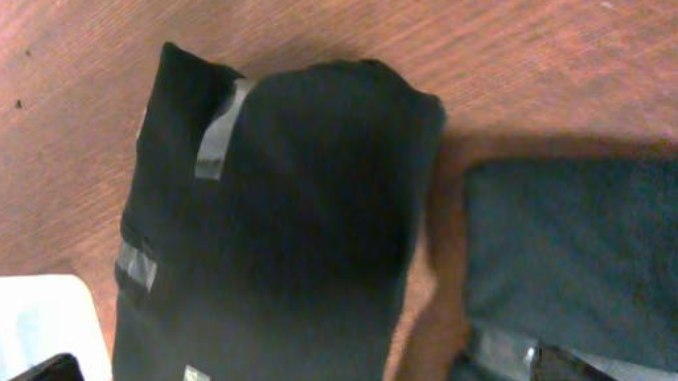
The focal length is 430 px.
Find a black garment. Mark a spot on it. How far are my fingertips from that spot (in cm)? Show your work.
Where the fingertips would meet: at (287, 376), depth: about 9.5 cm
Black garment: at (279, 242), depth: about 16.1 cm
Ahead = object depth - fingertip depth = 16.1 - 9.5 = 6.6 cm
Right of the fingertips: about -0.3 cm
Down from the fingertips: about -2.6 cm
Straight-line distance = sqrt(ahead^2 + right^2 + down^2) = sqrt(6.6^2 + (-0.3)^2 + (-2.6)^2) = 7.1 cm
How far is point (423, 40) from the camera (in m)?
0.189
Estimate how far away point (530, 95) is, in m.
0.174
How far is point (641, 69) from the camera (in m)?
0.160
